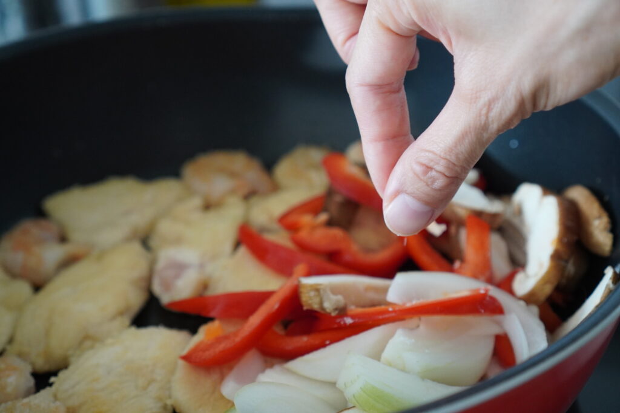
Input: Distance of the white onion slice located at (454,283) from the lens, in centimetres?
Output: About 32.8 centimetres.
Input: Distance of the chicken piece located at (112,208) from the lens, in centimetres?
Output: About 41.9 centimetres.
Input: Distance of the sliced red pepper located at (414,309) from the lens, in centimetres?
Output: About 31.4 centimetres.
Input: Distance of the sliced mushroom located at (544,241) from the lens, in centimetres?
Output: About 34.2 centimetres.
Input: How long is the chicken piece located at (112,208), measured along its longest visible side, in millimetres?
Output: I'd guess 64 millimetres.
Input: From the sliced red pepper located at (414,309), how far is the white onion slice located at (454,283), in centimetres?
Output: Close to 2.3 centimetres.
